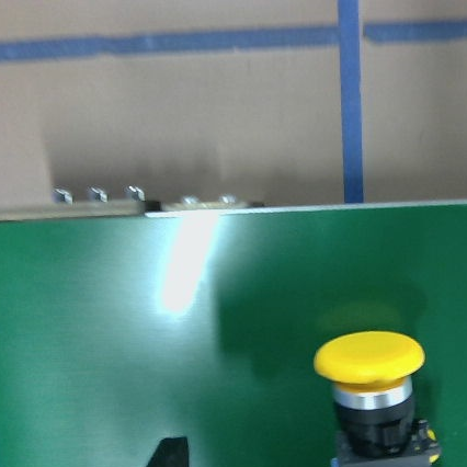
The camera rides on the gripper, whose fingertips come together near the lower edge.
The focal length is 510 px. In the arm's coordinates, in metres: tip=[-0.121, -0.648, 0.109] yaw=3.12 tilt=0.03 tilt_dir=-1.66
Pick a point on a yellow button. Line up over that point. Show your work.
Yellow button: pixel (373, 359)
Going straight down, the gripper lands at: (344, 421)
Gap right in the picture ≈ 0.012 m
Gap up in the picture ≈ 0.022 m
Picture right, in the arm's axes = (cos(yaw), sin(yaw)) = (cos(3.12), sin(3.12)) = (-1.000, 0.022)
Picture up, in the arm's axes = (-sin(yaw), cos(yaw)) = (-0.022, -1.000)
Move = gap right × picture right + gap up × picture up = 0.012 × (-1.000, 0.022) + 0.022 × (-0.022, -1.000) = (-0.012, -0.022) m
Goal = tip + move = (-0.121, -0.648) + (-0.012, -0.022) = (-0.133, -0.670) m
Length of the move = √((-0.012)² + (-0.022)²) = 0.025 m
Lined up before moving (within 0.02 m)? 0.025 ≥ 0.02, so no
